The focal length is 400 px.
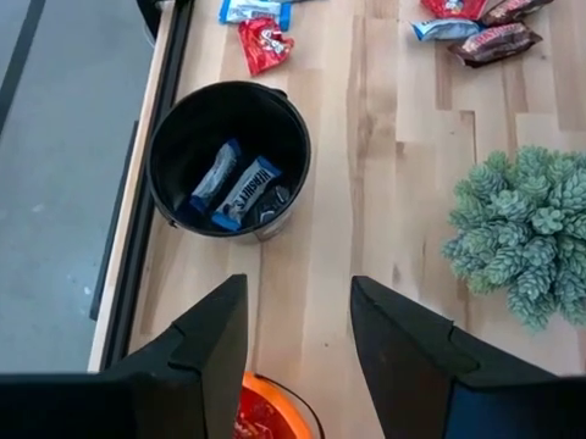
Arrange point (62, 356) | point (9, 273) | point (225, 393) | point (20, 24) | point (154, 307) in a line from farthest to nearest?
point (20, 24)
point (9, 273)
point (62, 356)
point (154, 307)
point (225, 393)

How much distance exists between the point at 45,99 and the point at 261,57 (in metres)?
1.422

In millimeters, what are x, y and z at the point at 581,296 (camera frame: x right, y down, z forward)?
(217, 58, 311)

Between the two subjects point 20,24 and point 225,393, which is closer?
point 225,393

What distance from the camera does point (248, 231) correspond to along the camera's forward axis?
32.3cm

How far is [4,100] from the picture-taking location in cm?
152.4

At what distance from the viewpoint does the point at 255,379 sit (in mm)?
269

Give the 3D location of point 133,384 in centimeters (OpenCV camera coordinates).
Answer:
(-1.4, 1.5, 3.4)

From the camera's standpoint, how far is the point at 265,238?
421mm

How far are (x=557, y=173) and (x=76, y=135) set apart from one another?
5.133 feet

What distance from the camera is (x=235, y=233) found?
1.064 feet

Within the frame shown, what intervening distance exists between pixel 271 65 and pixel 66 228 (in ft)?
3.878

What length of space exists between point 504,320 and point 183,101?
1.241ft

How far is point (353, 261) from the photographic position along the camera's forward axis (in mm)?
430

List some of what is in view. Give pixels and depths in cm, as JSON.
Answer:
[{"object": "black basket", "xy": [228, 159], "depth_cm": 43.7}]

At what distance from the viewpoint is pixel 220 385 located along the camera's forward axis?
2.66 inches

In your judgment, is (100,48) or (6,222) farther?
(100,48)

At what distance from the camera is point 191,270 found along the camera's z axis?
0.434 metres
